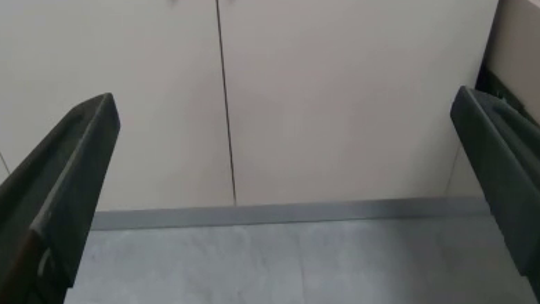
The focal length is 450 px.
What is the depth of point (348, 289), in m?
0.83
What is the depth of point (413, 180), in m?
0.85
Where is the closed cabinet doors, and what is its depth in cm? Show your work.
Position in the image: (227, 36)
Endpoints: (221, 38), (485, 38)
Span in pixels = 485 - 221 = 264 px
Actual span ≈ 40.0 cm
Depth = focal length * actual span / span in pixels = 450 * 40.0 / 264 = 68.2 cm
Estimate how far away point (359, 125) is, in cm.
76.7
